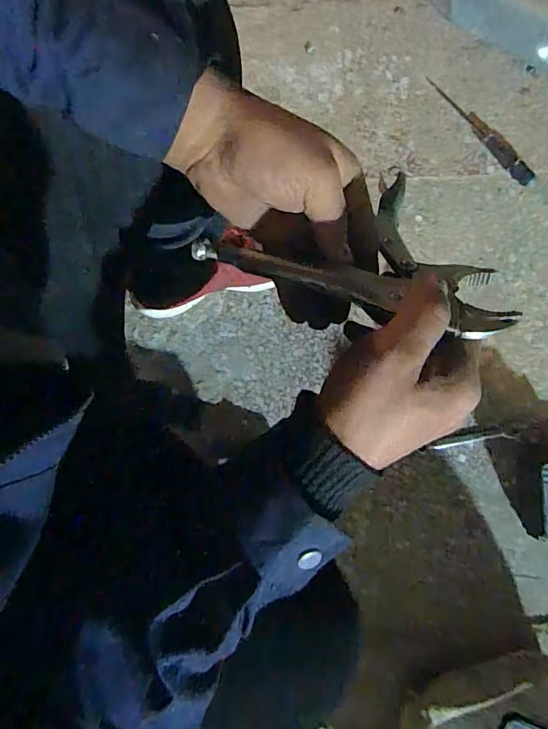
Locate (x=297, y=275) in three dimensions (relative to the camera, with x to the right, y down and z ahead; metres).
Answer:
(0.018, -0.063, 0.316)

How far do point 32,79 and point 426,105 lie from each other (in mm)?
738

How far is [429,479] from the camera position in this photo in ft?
2.469

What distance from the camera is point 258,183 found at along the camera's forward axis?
0.273 m

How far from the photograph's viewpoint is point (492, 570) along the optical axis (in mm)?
730

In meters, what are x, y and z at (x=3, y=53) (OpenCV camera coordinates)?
(-0.136, -0.162, 0.243)

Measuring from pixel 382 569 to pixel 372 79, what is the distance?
0.825 meters

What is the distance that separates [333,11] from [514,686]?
3.627 feet

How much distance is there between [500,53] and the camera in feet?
2.481

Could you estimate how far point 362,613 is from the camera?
0.732 metres

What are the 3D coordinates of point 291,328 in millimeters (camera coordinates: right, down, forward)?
(37, -69, 786)

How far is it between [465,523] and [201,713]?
1.793ft

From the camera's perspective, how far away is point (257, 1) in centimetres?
83.6

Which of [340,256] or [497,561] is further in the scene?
[497,561]

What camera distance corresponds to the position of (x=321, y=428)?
0.906 ft

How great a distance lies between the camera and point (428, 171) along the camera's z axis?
0.778 m

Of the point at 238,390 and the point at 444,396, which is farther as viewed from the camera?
the point at 238,390

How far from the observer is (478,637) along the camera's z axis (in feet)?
2.302

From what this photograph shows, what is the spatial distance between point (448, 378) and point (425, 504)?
543 millimetres

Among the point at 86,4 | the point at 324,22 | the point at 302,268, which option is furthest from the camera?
the point at 324,22

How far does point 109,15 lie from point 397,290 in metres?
0.224

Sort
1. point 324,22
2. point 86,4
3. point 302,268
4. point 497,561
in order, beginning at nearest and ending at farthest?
point 86,4, point 302,268, point 497,561, point 324,22
